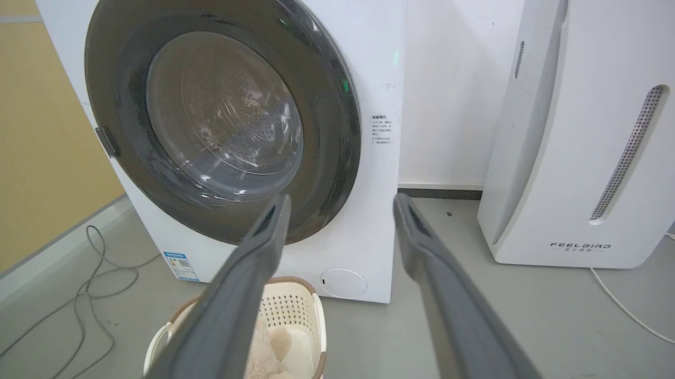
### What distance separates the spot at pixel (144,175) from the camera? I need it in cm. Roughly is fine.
Roughly 51 centimetres from the viewpoint.

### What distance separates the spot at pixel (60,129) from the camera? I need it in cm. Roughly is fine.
Roughly 88 centimetres from the viewpoint.

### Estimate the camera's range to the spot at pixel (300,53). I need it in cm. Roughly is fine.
Around 34 centimetres.

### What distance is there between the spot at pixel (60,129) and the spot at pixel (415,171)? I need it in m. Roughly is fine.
Roughly 1.30 metres.

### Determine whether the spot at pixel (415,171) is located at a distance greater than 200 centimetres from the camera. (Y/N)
N

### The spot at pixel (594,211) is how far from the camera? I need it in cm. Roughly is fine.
Roughly 58 centimetres.

